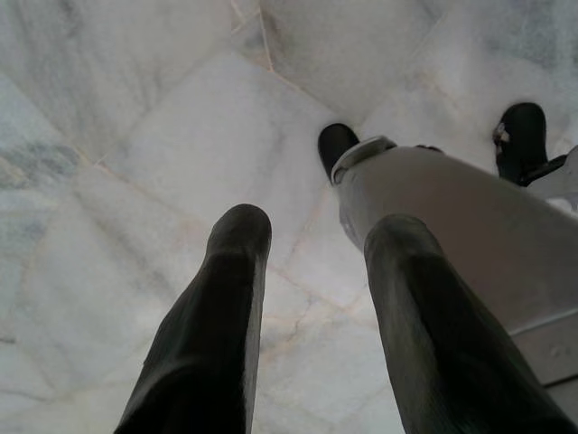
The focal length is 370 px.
How far is the spot at pixel (20, 415) from where the picture was taken?
(A) 787 millimetres (B) 532 millimetres (C) 1726 millimetres (D) 1166 millimetres
A
How far is the spot at pixel (286, 138) from where the picture was taken?
(A) 1173 millimetres (B) 608 millimetres
B
How far is the spot at pixel (463, 151) from where the picture was taken?
(A) 362 millimetres (B) 600 millimetres
B
How far is the spot at pixel (330, 330) from where the picture was taken?
(A) 1392 millimetres (B) 691 millimetres (C) 2803 millimetres (D) 343 millimetres
B
